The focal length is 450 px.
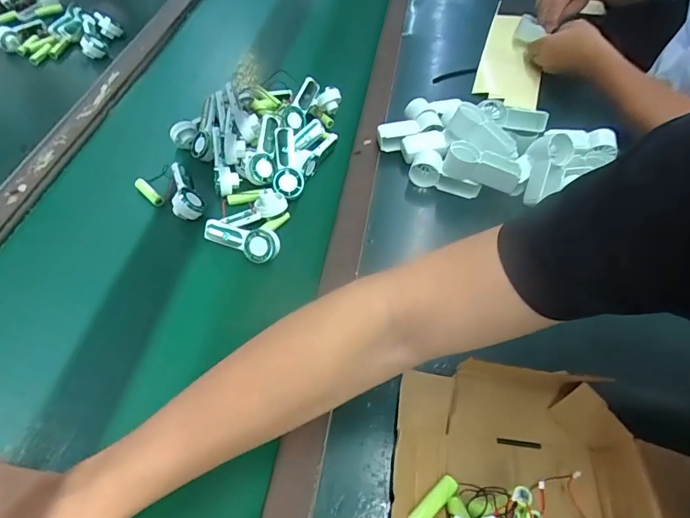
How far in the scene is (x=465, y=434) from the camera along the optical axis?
407mm

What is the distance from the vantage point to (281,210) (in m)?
0.56

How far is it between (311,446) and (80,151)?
58.0 centimetres

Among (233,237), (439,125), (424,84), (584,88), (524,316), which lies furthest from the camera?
(424,84)

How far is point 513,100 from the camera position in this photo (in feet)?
2.42

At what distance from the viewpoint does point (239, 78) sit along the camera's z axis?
2.647ft

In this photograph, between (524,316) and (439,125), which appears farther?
(439,125)

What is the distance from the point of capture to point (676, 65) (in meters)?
0.65

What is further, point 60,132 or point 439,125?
point 60,132

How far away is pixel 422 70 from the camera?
2.737ft

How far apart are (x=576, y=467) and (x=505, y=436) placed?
0.200ft

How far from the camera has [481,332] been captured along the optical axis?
30.4 cm

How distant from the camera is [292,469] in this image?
385 millimetres

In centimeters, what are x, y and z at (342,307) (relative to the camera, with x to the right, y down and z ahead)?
(-0.2, 3.4, 31.7)

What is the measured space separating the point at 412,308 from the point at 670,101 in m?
0.63

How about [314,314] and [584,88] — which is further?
[584,88]

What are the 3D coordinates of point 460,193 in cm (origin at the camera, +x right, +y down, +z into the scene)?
(14.6, -8.4, 57.1)

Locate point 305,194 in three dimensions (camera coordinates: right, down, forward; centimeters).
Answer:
(-5.2, -8.5, 59.3)

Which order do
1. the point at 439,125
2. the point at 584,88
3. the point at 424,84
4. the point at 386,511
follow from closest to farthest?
1. the point at 386,511
2. the point at 439,125
3. the point at 584,88
4. the point at 424,84

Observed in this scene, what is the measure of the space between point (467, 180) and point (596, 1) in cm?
42.3

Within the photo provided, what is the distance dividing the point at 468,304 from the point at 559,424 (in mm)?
190

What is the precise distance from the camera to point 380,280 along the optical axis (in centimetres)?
32.0

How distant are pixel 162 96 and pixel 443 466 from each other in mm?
1098
